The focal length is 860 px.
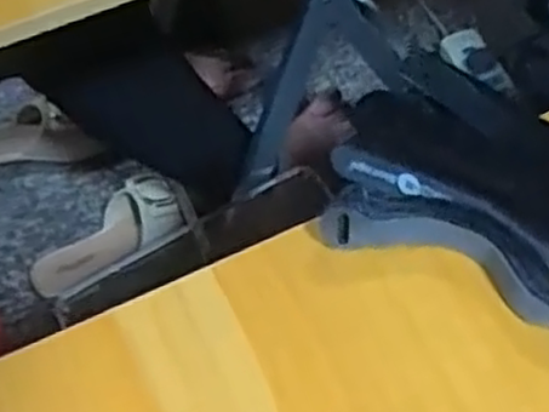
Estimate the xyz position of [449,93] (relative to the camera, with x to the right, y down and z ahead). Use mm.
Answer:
(90, -58, 442)

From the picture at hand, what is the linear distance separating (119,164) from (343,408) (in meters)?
0.837

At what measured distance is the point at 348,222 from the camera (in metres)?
0.424

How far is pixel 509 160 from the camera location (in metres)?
0.425

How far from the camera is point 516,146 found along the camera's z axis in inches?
16.77

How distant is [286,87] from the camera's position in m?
0.891

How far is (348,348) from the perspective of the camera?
401mm

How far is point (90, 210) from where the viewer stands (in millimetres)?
1127

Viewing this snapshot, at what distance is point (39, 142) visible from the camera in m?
1.200

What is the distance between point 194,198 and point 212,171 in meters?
0.039

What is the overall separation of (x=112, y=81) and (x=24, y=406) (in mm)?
561

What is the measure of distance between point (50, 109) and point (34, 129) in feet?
0.147

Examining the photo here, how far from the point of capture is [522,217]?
16.34 inches

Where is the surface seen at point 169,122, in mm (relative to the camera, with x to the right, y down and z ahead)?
(-115, -91, 988)

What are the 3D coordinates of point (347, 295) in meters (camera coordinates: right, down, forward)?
(0.036, 0.044, 0.420)

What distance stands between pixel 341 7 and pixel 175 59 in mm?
219

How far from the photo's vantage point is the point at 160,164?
1013 mm
